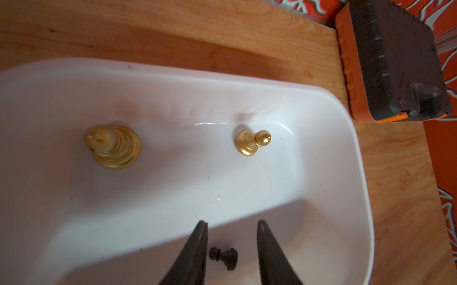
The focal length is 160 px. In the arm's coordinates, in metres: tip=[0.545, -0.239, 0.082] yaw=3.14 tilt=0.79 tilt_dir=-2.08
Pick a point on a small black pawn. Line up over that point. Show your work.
Small black pawn: at (224, 259)
Where the gripper would land: (204, 210)
Offset right in the picture ≈ 0.016 m
Offset up in the picture ≈ -0.038 m
Picture right, in the arm's axes = (cos(yaw), sin(yaw)) = (cos(3.14), sin(3.14)) = (-1.000, 0.002)
Picture up, in the arm's axes = (-sin(yaw), cos(yaw)) = (-0.002, -1.000)
Move = offset right · picture right + offset up · picture up = 0.016 · (-1.000, 0.002) + (-0.038) · (-0.002, -1.000) = (-0.016, 0.038) m
New position = tip + move = (0.545, -0.239) + (-0.016, 0.038) = (0.529, -0.201) m
Length of the move = √((-0.016)² + 0.038²) = 0.041 m
Lined up to begin with (within 0.02 m)? 0.041 ≥ 0.02, so no
